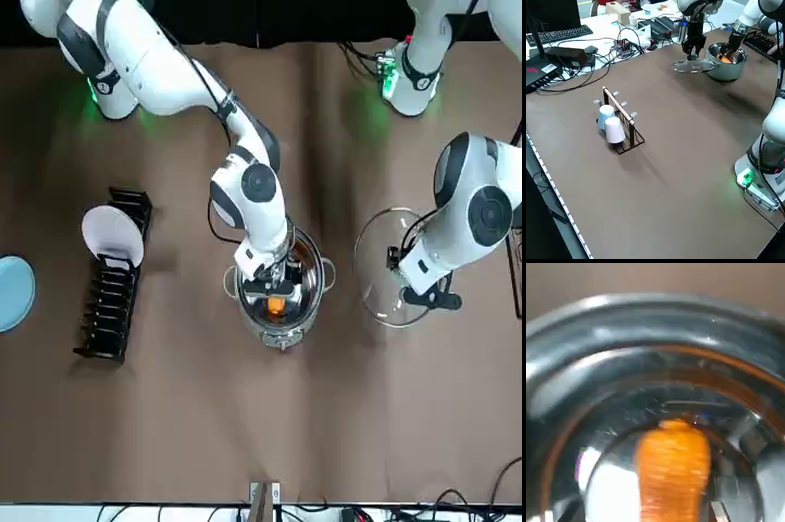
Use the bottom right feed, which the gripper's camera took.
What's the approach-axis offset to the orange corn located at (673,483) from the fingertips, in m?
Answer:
Approx. 0.012 meters.
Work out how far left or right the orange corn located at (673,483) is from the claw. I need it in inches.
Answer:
My estimate is 0.6 inches right.
